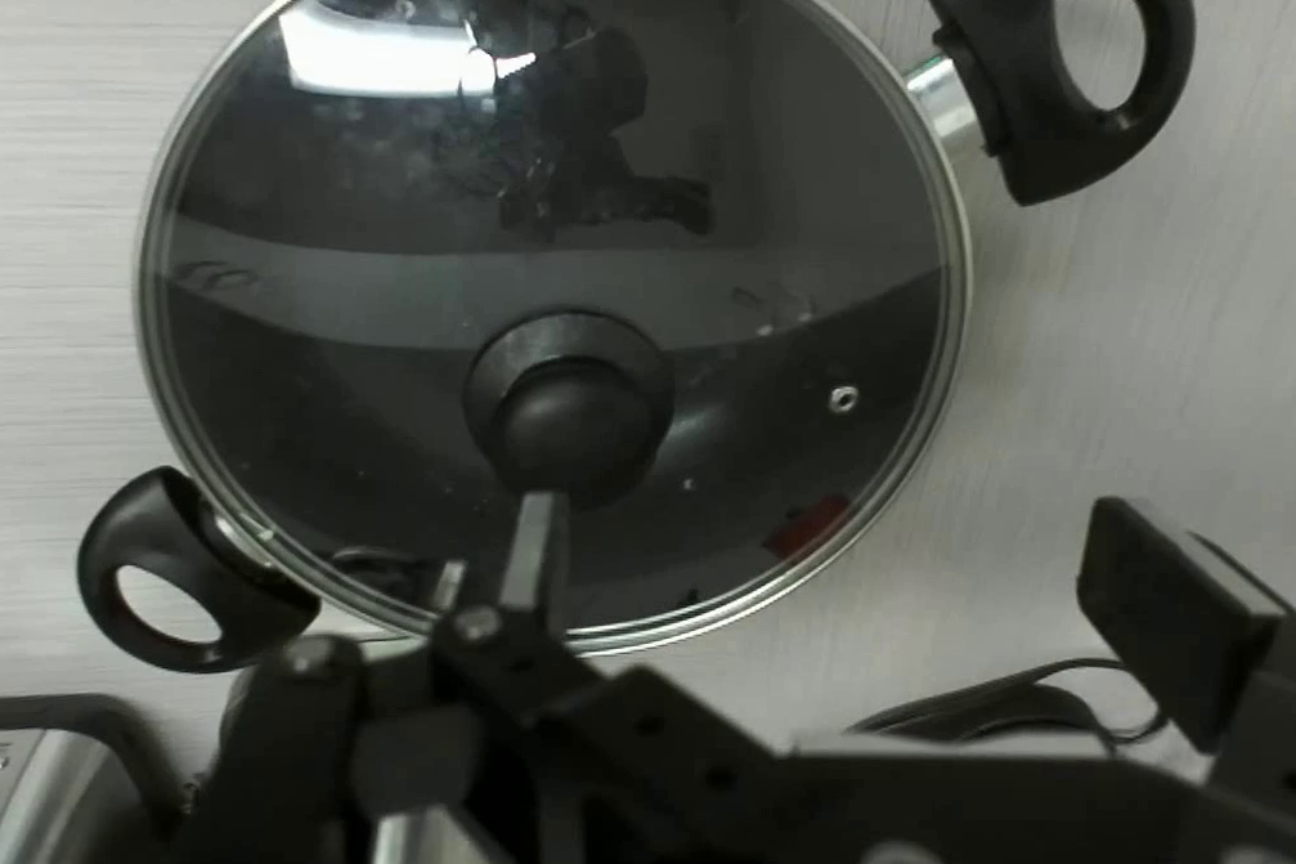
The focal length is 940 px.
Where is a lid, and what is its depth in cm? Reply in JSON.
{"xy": [555, 276], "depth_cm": 26.1}
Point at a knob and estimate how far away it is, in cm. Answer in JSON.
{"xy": [572, 426], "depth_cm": 23.8}
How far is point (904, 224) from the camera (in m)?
0.27
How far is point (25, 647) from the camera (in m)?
0.47
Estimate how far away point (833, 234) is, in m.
0.27
